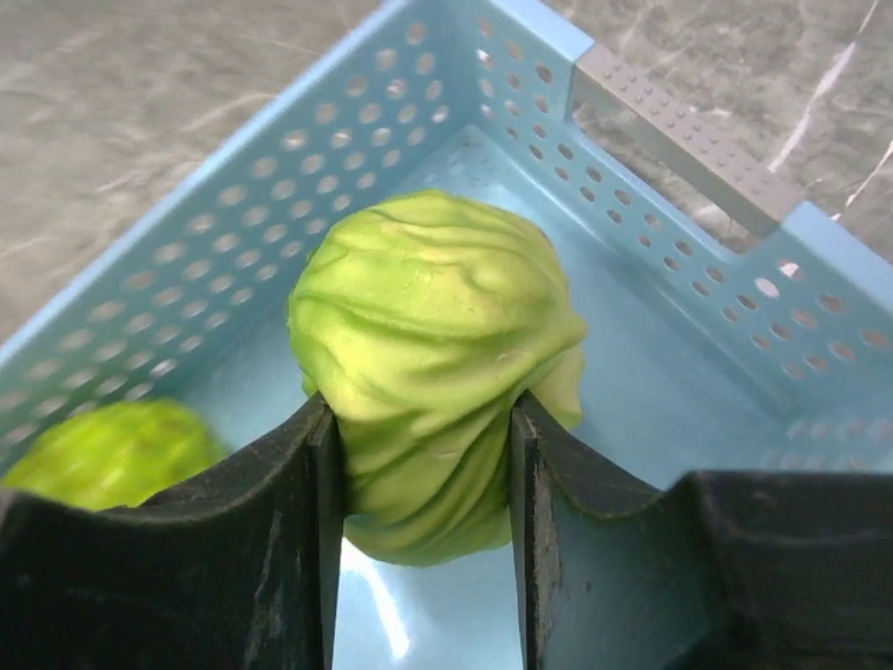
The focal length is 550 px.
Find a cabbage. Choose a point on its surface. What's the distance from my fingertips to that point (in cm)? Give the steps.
Where the fingertips would meet: at (445, 393), depth ≈ 14.9 cm
Cabbage: at (433, 313), depth ≈ 11.7 cm
Forward = object depth - fingertip depth = 11.7 - 14.9 = -3.2 cm
Right of the fingertips ≈ -0.2 cm
Down from the fingertips ≈ -2.1 cm
Total distance = √(forward² + right² + down²) = √((-3.2)² + (-0.2)² + (-2.1)²) = 3.8 cm
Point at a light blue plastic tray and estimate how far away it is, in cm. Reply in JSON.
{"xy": [751, 359], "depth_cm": 20.6}
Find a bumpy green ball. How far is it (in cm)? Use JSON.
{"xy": [116, 454], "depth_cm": 18.5}
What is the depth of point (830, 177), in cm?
23.7
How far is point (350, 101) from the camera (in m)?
0.19
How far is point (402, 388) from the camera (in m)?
0.12
